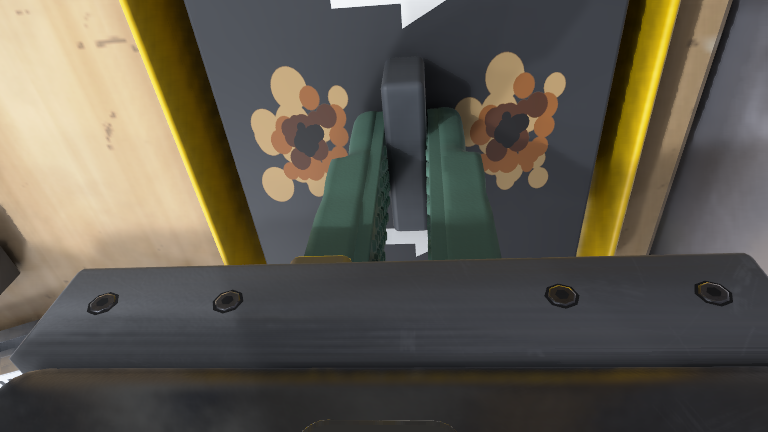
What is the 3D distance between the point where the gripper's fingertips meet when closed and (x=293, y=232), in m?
0.063

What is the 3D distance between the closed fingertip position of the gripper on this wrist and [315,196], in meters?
0.044

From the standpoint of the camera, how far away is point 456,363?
2.53 inches

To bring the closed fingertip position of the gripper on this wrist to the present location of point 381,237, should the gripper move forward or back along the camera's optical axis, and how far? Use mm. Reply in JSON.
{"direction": "back", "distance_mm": 36}

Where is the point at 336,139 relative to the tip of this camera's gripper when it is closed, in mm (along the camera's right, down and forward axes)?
(-25, 0, 4)

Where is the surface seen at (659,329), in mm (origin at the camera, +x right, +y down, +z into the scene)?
(37, 15, 64)

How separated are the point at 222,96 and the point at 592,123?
121 mm

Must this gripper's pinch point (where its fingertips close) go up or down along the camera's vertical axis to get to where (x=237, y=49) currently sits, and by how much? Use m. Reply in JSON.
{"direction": "up", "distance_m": 0.025}

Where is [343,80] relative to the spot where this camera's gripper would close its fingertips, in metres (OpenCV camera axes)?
(-0.021, -0.016, -0.009)

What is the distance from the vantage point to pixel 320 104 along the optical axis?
6.23 inches

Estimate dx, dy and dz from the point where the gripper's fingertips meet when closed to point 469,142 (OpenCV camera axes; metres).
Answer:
(0.021, 0.002, 0.001)

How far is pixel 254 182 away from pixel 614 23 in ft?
0.420

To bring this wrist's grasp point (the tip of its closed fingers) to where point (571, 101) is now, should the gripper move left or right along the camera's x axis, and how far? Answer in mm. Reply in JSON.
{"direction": "right", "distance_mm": 51}

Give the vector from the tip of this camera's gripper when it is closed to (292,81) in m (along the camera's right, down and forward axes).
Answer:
(-0.037, -0.016, -0.008)

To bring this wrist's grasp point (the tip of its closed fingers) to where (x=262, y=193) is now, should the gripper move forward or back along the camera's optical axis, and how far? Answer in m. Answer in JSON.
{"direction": "forward", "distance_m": 0.020}

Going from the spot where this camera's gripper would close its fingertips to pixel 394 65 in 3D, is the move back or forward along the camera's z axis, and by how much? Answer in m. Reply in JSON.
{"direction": "back", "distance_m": 0.021}

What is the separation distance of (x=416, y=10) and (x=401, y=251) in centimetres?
9.3

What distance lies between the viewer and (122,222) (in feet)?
0.767

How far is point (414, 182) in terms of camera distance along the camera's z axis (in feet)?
0.486

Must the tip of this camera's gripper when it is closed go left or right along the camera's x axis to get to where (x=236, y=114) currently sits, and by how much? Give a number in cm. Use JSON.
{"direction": "left", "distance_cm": 5.8}
